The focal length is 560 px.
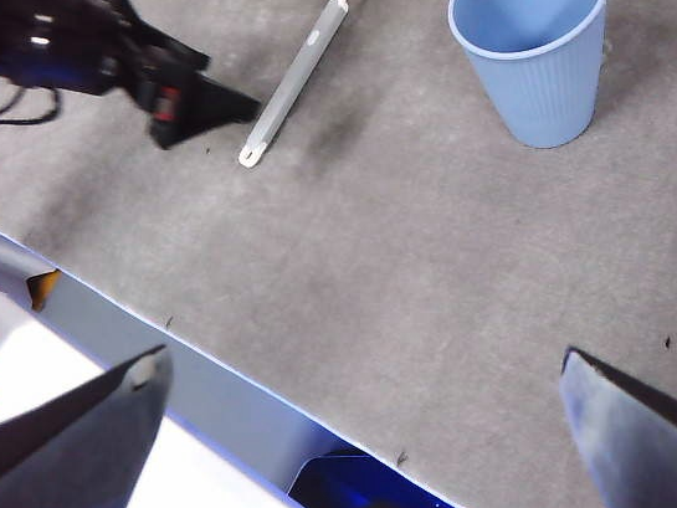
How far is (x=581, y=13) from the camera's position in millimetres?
312

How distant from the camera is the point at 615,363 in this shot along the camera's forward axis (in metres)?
0.302

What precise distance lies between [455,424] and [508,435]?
1.23 inches

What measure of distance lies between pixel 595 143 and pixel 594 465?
0.287 metres

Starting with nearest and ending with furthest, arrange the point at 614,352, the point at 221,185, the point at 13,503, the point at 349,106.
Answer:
the point at 13,503 → the point at 614,352 → the point at 349,106 → the point at 221,185

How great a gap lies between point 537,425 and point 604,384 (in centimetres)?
21.9

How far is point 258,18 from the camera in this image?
21.55 inches

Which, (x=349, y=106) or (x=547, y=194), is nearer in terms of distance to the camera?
(x=547, y=194)

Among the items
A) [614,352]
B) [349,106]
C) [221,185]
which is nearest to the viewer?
[614,352]

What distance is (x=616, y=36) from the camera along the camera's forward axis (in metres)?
0.374

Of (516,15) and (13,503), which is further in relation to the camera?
(516,15)

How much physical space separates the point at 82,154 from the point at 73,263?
0.125 meters

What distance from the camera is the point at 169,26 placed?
1.987 feet

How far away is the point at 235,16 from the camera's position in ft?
1.850

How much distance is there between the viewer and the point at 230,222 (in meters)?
0.465

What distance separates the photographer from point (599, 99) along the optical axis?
363mm

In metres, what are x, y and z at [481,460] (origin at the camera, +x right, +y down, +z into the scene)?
(0.081, 0.117, 0.316)

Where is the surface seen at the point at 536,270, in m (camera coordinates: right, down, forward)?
(0.122, 0.010, 0.340)

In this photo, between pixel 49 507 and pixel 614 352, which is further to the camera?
pixel 614 352

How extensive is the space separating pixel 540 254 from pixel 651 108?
0.117 meters

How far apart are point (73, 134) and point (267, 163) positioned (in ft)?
0.857

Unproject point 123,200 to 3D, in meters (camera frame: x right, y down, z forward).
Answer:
(-0.199, -0.050, 0.533)

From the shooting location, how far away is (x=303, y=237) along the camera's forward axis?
427 mm
